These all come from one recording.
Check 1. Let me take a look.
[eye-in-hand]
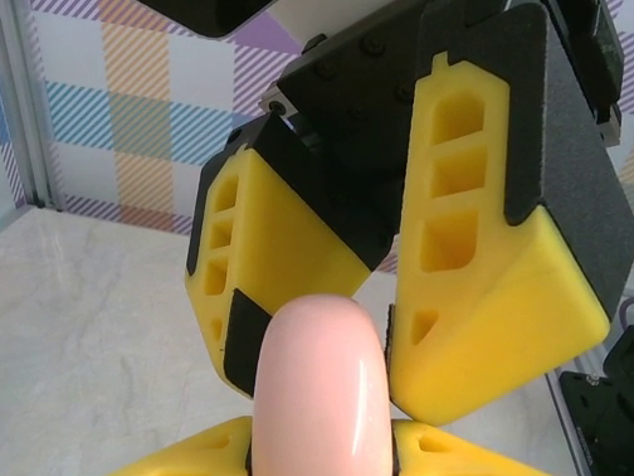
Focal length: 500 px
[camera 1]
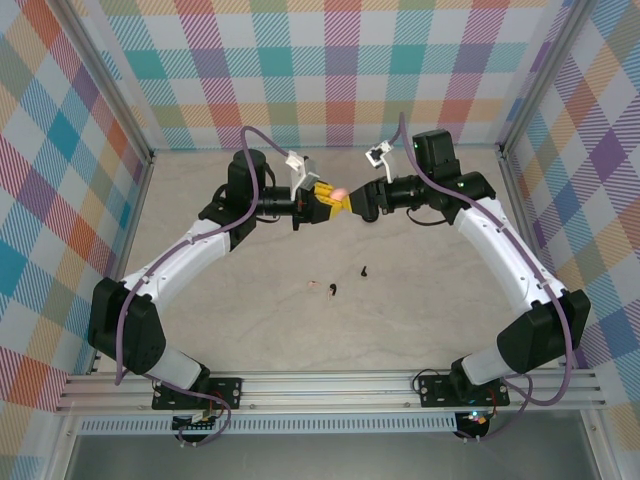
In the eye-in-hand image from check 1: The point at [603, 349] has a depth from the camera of 605 millimeters.
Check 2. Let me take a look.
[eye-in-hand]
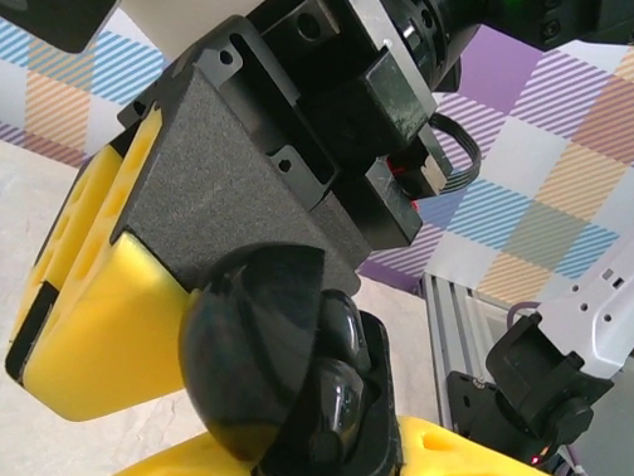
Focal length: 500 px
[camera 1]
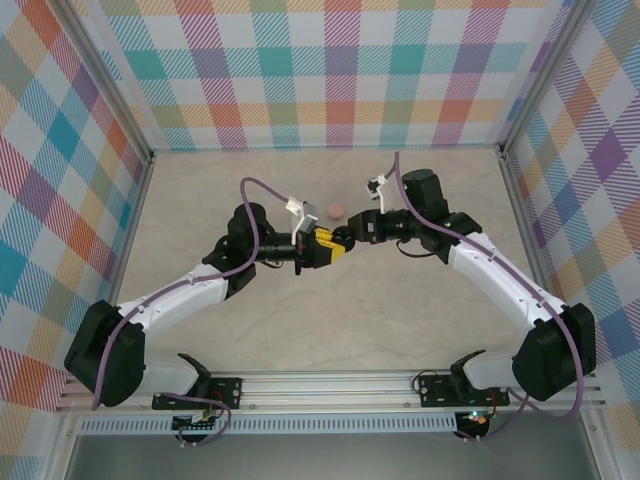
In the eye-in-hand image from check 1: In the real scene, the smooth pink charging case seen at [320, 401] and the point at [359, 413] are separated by 5 millimeters, point to point.
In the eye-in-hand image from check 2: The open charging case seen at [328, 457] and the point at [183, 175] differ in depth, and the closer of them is the open charging case seen at [328, 457].
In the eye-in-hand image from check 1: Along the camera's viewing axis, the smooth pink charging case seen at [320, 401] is 62 millimeters out.
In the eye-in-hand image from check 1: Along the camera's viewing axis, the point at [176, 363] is 504 millimeters out.
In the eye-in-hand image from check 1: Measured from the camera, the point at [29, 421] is 426 millimeters away.
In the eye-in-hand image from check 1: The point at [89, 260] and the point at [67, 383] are 205 millimeters apart.
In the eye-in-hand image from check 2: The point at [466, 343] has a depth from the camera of 618 millimeters.
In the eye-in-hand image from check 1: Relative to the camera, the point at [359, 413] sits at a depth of 62 millimeters.
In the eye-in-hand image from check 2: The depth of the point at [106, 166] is 129 millimeters.
